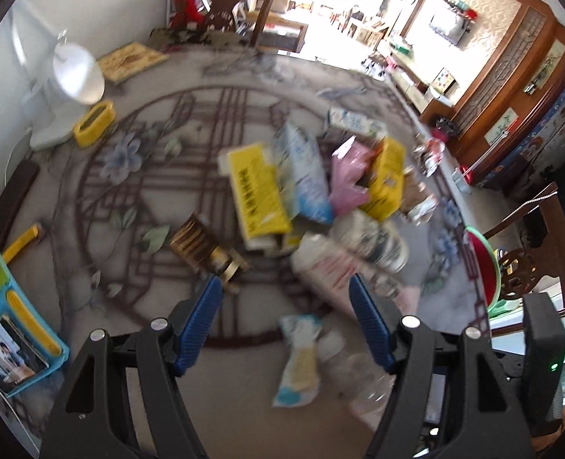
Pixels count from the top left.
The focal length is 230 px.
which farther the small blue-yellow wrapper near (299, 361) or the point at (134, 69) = point at (134, 69)
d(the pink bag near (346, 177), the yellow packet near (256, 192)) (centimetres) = 10.3
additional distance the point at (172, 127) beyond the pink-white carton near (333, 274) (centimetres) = 10.4
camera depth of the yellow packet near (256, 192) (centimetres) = 22.5
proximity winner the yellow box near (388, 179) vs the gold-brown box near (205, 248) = gold-brown box
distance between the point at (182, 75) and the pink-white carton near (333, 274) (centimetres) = 47.3
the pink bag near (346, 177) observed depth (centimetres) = 24.8
